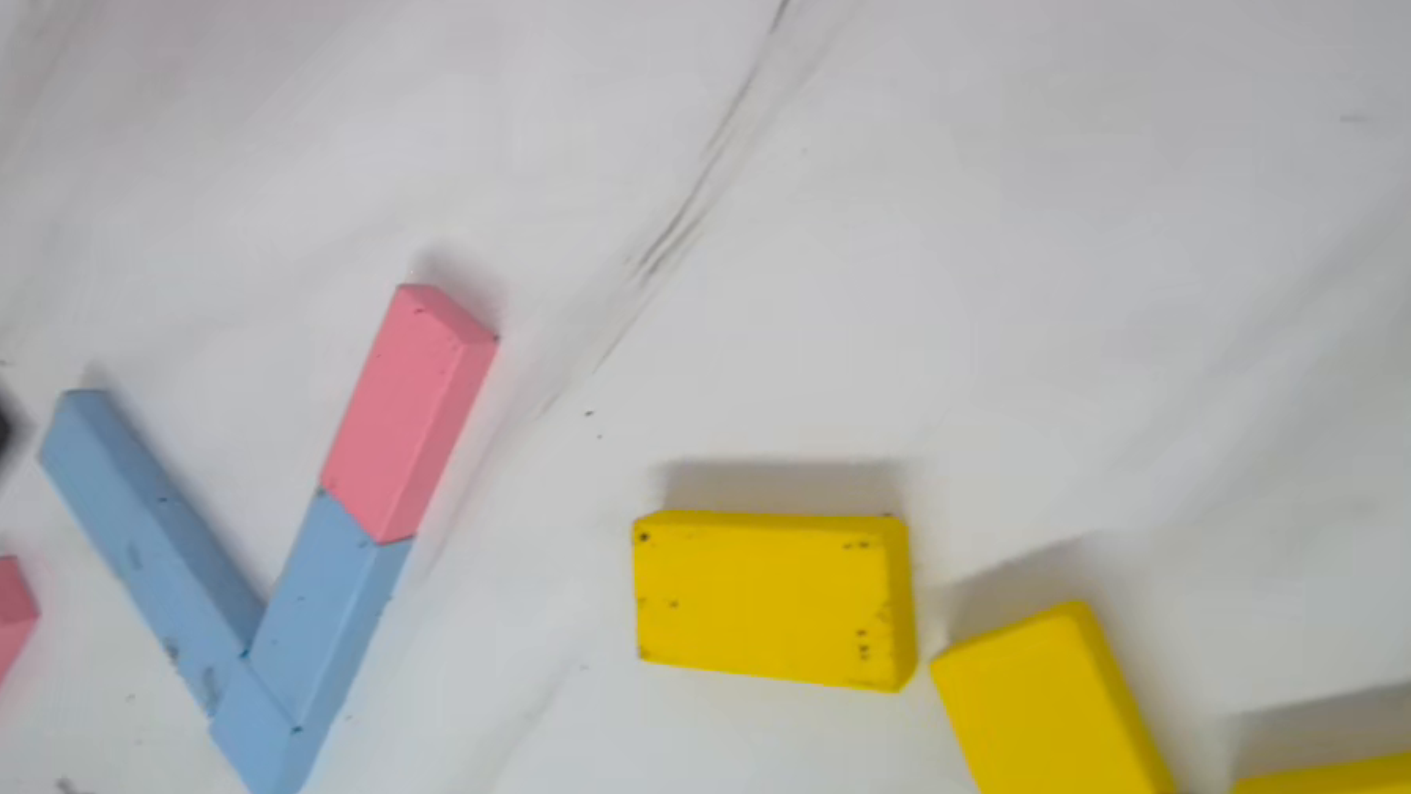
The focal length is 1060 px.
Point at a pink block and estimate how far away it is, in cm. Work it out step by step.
Pixel: (432, 347)
Edges: (361, 527), (453, 300)
Size in pixels = √((453 - 361)² + (527 - 300)²) = 245 px
Actual size ≈ 6.4 cm
Distance = focal length · actual size / size in pixels = 1060 · 6.4 / 245 = 27.7 cm
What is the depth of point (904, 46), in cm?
23.0
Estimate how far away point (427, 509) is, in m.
0.297
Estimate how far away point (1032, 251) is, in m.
0.214
